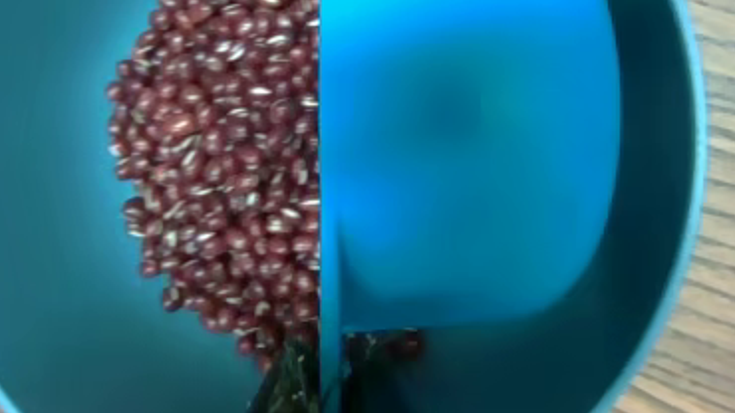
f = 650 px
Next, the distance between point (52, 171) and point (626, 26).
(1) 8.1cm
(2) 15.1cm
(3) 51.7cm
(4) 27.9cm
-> 2
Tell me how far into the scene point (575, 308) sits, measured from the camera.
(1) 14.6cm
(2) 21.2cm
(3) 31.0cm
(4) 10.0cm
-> 1
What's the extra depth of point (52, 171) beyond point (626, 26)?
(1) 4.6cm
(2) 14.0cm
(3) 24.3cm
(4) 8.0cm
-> 1
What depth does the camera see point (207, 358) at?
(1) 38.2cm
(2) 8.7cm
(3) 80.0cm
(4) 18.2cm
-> 4
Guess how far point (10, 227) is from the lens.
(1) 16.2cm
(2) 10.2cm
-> 1
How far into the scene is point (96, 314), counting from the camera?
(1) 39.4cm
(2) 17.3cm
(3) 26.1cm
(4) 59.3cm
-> 2
